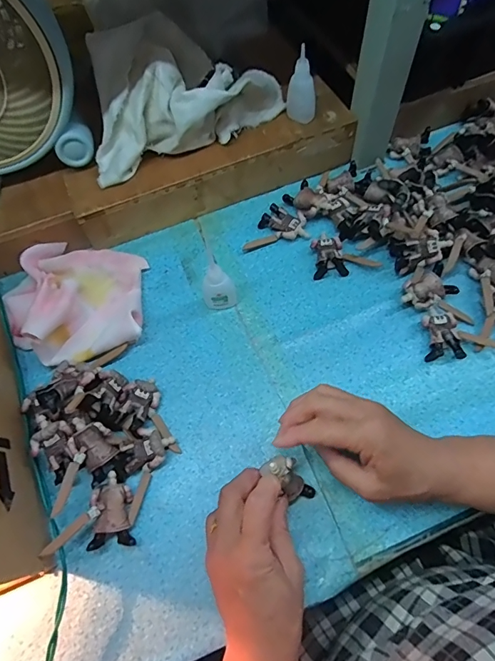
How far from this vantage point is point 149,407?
1.309ft

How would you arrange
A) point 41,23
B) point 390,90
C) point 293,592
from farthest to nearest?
point 390,90 > point 41,23 > point 293,592

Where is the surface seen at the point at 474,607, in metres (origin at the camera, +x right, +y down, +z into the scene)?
(0.140, 0.170, 0.251)

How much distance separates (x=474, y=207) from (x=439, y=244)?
0.306ft

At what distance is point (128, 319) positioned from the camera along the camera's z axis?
41.3cm

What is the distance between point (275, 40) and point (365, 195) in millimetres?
287

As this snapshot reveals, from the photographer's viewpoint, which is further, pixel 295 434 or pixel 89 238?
pixel 89 238

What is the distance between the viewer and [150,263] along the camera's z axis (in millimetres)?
485

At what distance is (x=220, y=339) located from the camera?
0.439 meters

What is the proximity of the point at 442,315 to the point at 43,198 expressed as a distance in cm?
45.6

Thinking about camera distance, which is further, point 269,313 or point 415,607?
point 269,313

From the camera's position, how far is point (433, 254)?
0.436 metres

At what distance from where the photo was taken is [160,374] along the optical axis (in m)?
0.426

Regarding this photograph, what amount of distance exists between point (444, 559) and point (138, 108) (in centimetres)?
56.8

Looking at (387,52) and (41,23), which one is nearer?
(41,23)

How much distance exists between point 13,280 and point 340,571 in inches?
18.67

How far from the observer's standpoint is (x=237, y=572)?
0.929 feet

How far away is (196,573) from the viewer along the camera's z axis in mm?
347

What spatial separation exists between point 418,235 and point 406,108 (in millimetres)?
179

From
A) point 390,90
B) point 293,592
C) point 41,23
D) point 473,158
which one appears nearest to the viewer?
point 293,592

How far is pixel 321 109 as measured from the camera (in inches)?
19.78

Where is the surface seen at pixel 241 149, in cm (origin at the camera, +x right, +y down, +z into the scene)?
(-0.7, -21.3, 48.0)

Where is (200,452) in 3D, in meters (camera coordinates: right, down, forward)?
(-0.045, 0.117, 0.389)
